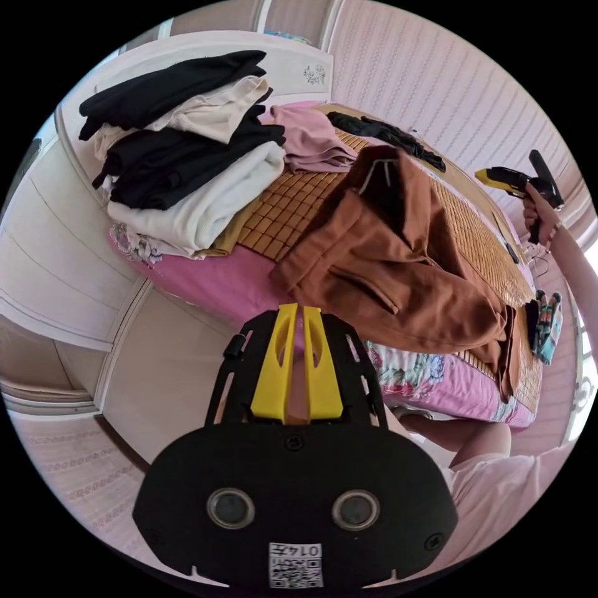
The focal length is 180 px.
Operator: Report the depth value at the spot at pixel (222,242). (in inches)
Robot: 9.1
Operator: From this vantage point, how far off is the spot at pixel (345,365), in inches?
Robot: 3.0
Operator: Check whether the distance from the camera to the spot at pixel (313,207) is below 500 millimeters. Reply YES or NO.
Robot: YES
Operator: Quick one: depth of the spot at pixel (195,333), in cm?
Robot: 63.7
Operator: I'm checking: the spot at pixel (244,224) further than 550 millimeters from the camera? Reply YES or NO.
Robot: NO
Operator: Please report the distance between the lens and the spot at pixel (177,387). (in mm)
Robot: 566
